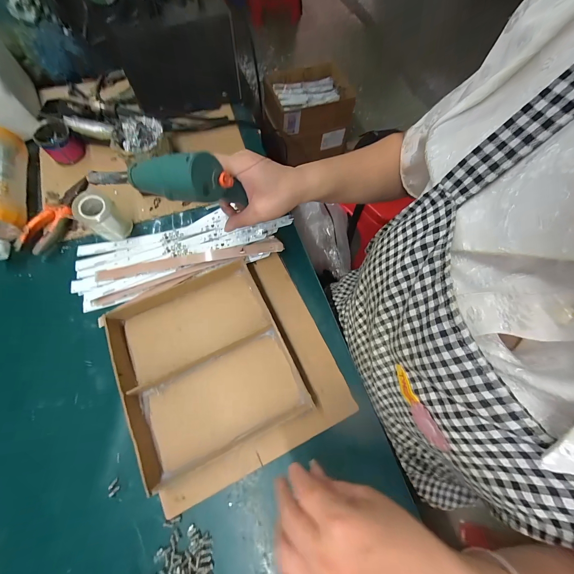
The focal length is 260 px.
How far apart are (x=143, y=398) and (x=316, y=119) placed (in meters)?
1.24

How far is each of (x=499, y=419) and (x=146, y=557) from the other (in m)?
0.38

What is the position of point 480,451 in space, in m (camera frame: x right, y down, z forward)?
(0.139, 0.118, 0.185)

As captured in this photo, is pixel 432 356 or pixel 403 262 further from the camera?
pixel 403 262

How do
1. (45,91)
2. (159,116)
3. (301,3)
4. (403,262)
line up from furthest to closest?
(301,3), (45,91), (159,116), (403,262)

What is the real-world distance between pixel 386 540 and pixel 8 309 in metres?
0.54

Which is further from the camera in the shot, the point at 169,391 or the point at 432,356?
the point at 169,391

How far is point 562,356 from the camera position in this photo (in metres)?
0.15

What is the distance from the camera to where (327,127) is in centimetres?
118.8

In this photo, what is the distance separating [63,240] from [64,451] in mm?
307

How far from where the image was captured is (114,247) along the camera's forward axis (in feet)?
1.35

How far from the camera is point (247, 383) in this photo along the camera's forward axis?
0.35 meters

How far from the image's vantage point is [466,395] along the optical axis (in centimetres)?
17.7

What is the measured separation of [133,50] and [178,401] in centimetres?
52.8

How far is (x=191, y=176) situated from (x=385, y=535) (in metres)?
0.31

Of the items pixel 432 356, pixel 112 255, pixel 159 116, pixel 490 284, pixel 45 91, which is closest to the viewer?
pixel 490 284

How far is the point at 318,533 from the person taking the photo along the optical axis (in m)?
0.18

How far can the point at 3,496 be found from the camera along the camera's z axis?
307 millimetres

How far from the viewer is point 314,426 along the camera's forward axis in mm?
325

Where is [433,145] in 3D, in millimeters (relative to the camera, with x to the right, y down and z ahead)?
(128, -124, 227)

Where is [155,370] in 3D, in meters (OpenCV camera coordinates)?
(-0.178, 0.114, 0.351)

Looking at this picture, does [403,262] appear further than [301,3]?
No

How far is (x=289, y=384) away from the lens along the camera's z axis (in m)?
0.34
